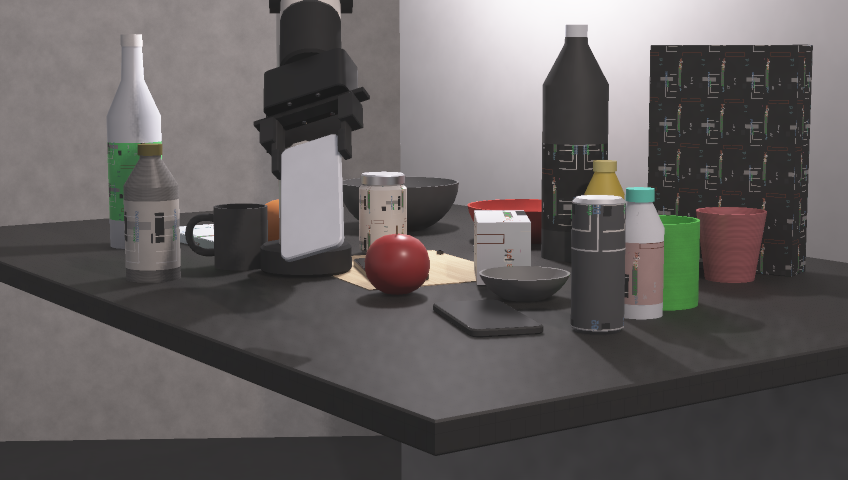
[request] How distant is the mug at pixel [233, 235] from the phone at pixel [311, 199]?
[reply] 0.38 m
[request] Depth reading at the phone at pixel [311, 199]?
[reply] 1.46 m
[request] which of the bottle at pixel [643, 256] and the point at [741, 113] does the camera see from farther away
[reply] The point at [741, 113]
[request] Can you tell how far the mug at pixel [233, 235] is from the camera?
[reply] 1.82 m
